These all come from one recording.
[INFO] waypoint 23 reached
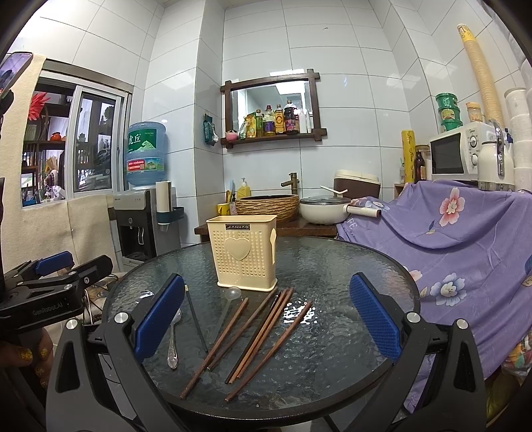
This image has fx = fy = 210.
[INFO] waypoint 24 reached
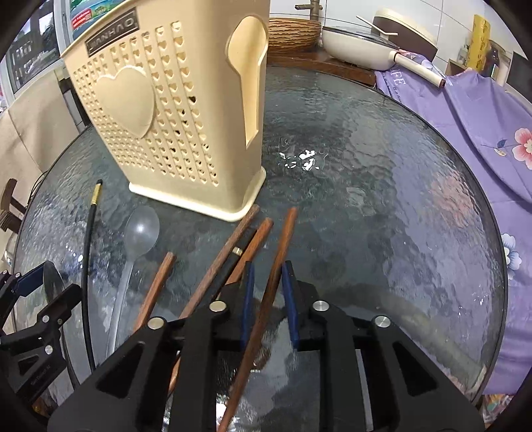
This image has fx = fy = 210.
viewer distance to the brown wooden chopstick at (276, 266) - 0.13 m
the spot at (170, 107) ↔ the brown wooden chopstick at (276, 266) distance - 0.11 m
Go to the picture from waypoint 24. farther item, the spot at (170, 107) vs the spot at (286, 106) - the spot at (286, 106)
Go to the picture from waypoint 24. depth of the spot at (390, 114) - 0.28 m
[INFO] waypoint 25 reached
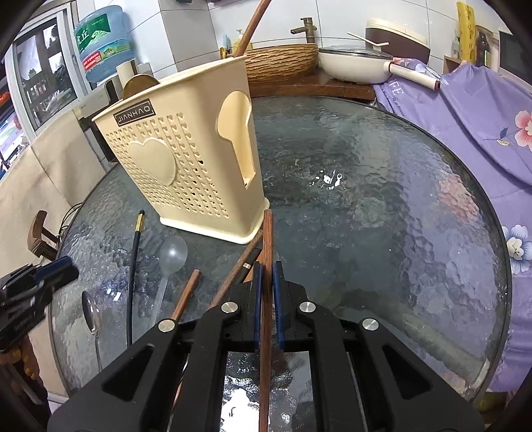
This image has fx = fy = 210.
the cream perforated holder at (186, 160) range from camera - 0.13 m
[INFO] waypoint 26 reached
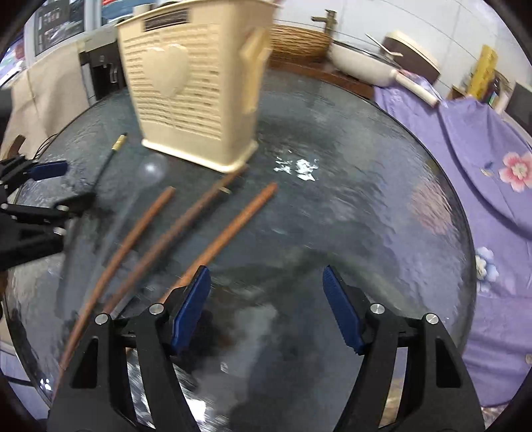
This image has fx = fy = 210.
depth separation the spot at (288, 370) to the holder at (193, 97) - 0.04 m
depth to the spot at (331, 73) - 0.56 m
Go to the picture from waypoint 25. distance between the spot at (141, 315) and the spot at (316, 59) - 0.93 m
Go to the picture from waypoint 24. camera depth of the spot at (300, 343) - 0.06 m
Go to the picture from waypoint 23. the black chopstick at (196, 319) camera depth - 0.32 m
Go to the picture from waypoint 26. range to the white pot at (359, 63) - 0.49 m
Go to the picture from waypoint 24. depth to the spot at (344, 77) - 0.50 m
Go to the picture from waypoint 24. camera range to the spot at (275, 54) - 0.53 m
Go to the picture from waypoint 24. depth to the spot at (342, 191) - 0.17 m
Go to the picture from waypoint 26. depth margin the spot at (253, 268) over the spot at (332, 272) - 0.04 m
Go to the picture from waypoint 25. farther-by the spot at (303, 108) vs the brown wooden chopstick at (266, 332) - 0.32 m
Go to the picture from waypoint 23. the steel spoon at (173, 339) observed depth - 0.25 m
